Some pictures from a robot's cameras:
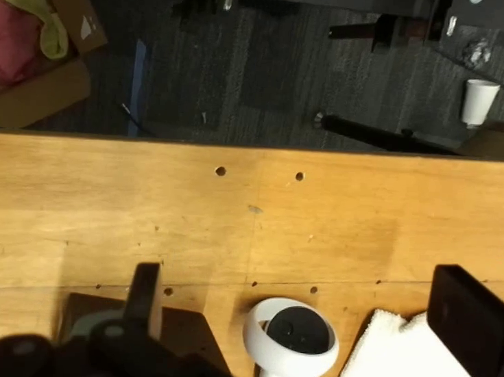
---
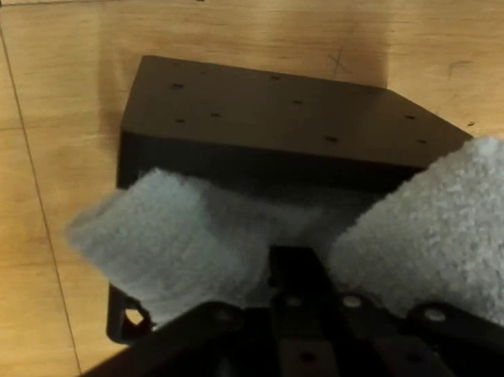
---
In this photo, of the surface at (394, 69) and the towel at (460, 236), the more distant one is the surface at (394, 69).
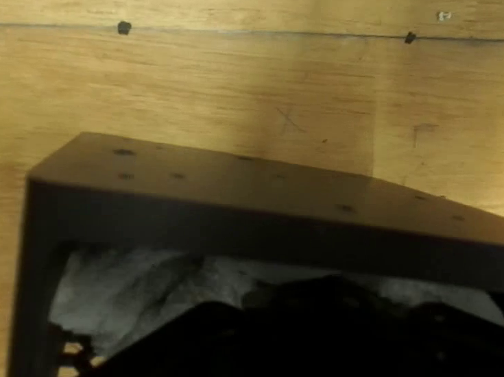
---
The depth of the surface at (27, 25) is 19.9 cm.
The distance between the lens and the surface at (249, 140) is 22.9 cm.
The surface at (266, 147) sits 23.2 cm from the camera.
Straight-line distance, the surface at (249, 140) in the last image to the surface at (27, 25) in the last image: 10.4 cm.
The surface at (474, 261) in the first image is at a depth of 60.6 cm.
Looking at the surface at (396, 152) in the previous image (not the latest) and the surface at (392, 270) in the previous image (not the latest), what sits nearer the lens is the surface at (392, 270) in the previous image (not the latest).
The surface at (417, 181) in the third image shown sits 25.3 cm from the camera.
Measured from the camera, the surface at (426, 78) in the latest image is 24.4 cm away.
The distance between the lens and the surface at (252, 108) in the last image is 22.7 cm.
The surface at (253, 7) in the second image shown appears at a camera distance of 26.2 cm.
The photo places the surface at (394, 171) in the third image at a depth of 24.9 cm.
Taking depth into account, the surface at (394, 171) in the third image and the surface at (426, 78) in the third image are 4.5 cm apart.
